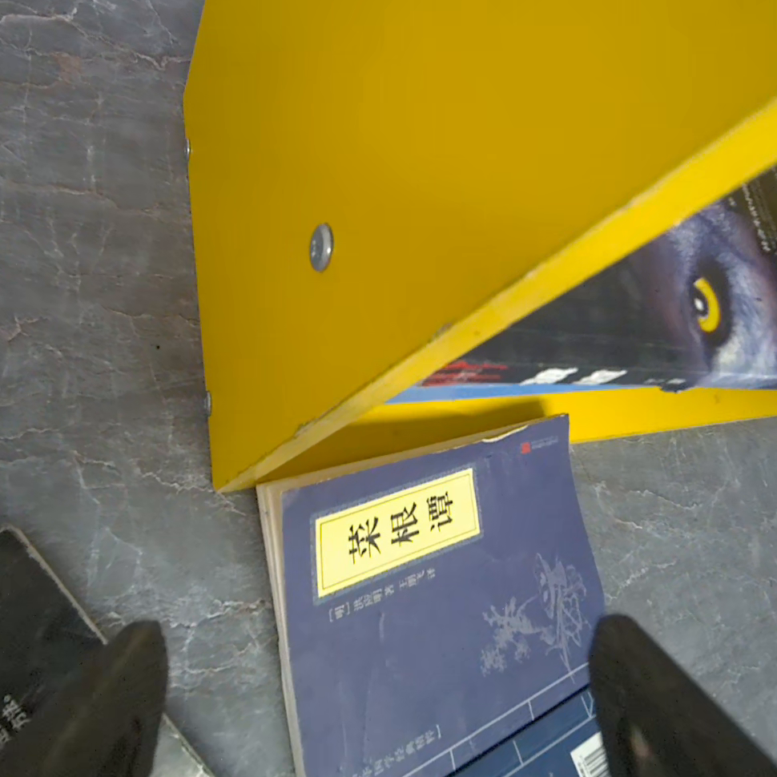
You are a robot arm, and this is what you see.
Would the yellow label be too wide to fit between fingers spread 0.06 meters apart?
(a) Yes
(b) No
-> (b)
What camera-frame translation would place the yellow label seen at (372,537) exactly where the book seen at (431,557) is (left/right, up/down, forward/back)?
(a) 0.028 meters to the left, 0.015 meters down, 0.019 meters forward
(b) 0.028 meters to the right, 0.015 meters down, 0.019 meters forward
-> (b)
